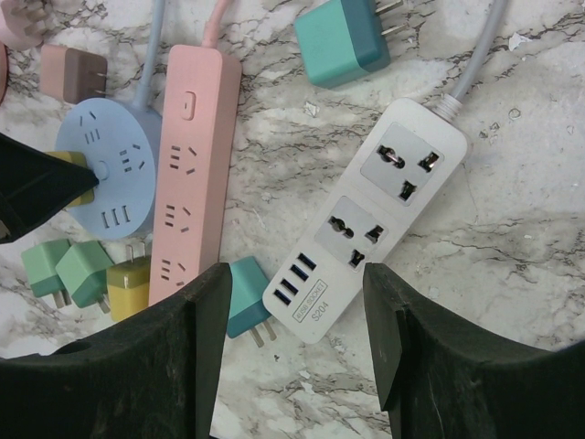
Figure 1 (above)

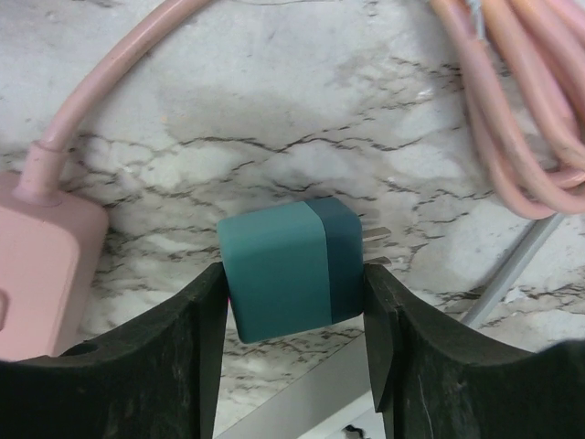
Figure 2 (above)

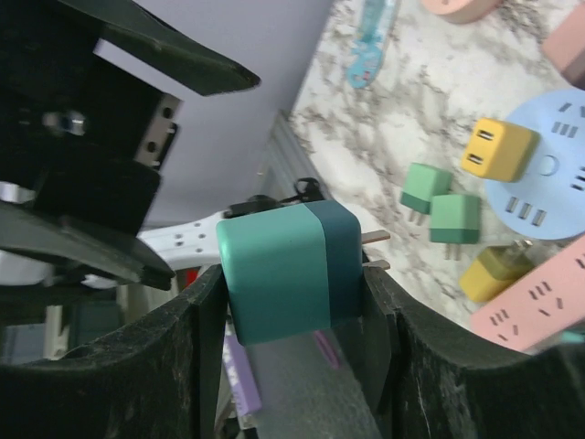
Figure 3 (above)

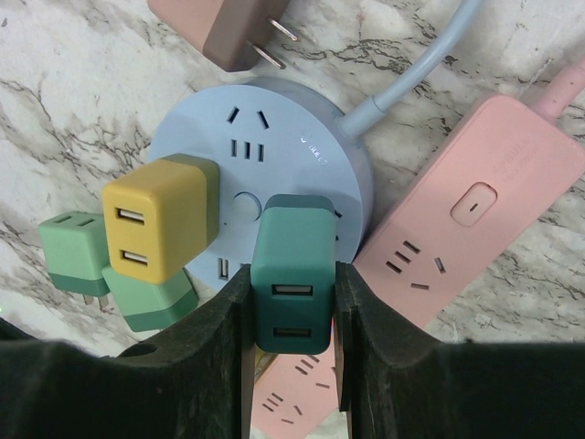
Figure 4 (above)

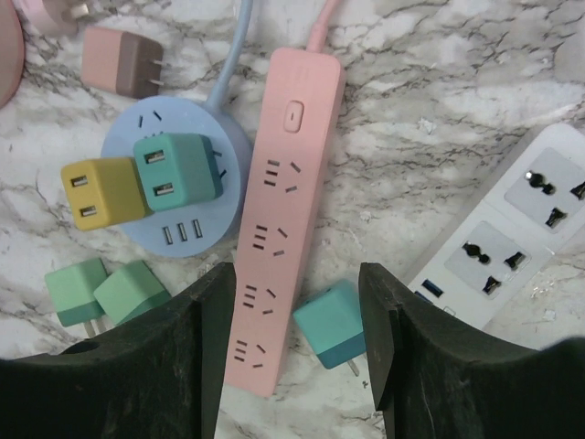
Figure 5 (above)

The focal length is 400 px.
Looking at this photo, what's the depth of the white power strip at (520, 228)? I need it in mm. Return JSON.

{"estimate_mm": 206}

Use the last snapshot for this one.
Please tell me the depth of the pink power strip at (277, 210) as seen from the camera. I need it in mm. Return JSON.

{"estimate_mm": 249}

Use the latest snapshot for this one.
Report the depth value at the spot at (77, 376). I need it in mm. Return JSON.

{"estimate_mm": 49}

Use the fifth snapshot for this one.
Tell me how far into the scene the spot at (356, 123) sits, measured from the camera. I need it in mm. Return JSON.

{"estimate_mm": 253}

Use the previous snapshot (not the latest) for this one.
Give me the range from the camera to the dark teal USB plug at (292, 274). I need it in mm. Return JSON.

{"estimate_mm": 119}

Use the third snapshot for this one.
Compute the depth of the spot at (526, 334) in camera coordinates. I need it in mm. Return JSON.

{"estimate_mm": 286}

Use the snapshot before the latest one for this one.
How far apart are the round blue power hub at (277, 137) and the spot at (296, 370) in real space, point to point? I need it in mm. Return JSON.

{"estimate_mm": 127}

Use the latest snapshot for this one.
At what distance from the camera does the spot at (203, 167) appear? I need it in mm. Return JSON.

{"estimate_mm": 236}

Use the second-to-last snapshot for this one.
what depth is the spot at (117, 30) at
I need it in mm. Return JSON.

{"estimate_mm": 204}

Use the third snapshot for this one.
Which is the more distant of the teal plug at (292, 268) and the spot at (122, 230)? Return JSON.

{"estimate": "spot at (122, 230)"}

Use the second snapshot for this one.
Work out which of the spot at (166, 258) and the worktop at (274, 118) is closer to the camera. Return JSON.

{"estimate": "worktop at (274, 118)"}

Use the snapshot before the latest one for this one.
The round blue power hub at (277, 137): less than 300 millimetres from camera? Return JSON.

{"estimate": true}

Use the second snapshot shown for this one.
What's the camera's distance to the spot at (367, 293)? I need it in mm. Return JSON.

{"estimate_mm": 133}

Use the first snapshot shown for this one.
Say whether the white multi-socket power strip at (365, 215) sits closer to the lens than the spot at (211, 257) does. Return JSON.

{"estimate": true}

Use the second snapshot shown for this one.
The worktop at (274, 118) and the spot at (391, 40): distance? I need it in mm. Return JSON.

{"estimate_mm": 47}

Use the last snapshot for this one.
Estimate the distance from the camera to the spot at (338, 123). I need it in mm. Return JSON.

{"estimate_mm": 257}

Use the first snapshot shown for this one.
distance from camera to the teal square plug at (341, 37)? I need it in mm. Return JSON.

{"estimate_mm": 217}

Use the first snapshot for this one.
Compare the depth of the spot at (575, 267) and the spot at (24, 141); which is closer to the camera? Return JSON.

{"estimate": "spot at (575, 267)"}

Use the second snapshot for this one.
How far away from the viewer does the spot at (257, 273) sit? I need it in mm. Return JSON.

{"estimate_mm": 125}

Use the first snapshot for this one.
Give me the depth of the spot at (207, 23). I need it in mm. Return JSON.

{"estimate_mm": 268}

